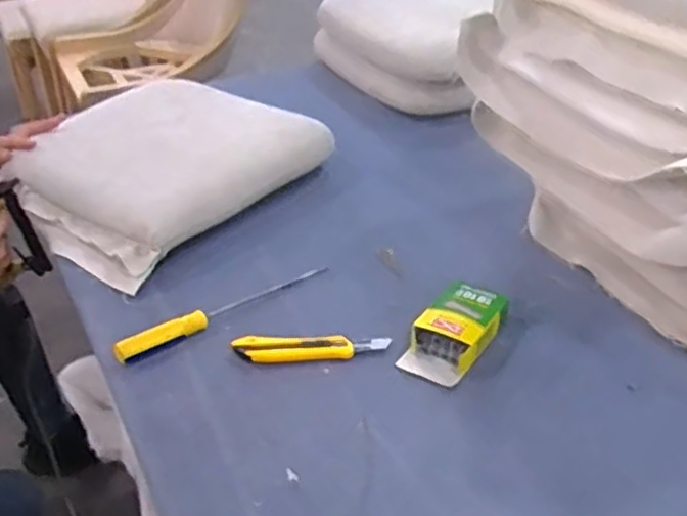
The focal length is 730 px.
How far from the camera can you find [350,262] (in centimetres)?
103.1

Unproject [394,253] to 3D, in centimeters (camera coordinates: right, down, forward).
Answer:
(7.1, -0.3, 106.0)

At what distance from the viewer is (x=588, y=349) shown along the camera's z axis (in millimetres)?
903

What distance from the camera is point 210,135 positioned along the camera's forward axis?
1.271 meters

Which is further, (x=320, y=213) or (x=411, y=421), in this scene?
(x=320, y=213)

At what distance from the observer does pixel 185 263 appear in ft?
3.296

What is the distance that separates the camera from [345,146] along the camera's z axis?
4.250ft

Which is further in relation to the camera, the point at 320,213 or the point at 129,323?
the point at 320,213

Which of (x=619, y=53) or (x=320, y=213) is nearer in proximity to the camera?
(x=619, y=53)

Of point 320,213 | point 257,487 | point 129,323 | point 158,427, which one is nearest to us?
point 257,487

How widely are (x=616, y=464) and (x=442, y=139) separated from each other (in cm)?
74.0

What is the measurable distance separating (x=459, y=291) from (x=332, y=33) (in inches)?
33.81

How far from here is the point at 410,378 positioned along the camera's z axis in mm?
846

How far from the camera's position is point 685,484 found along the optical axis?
0.712 meters

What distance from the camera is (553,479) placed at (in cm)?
71.9

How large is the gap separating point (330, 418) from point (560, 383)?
0.272 m

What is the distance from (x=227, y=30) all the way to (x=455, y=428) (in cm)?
175.0

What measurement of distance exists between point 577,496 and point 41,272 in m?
1.013

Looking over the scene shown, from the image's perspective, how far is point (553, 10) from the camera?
0.890m

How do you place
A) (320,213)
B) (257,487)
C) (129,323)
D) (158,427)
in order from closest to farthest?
(257,487) < (158,427) < (129,323) < (320,213)

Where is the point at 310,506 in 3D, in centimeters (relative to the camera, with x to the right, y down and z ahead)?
(-3.3, 24.4, 69.7)

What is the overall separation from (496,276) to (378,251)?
16.7 centimetres

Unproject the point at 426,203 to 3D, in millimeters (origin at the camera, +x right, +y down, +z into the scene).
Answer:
(127, -80, 1165)
